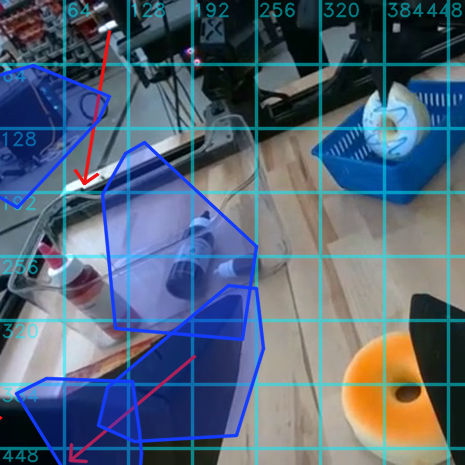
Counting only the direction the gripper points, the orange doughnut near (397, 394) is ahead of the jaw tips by 11.7 cm.
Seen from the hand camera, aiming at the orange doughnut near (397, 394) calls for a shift down.
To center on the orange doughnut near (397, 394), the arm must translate right.
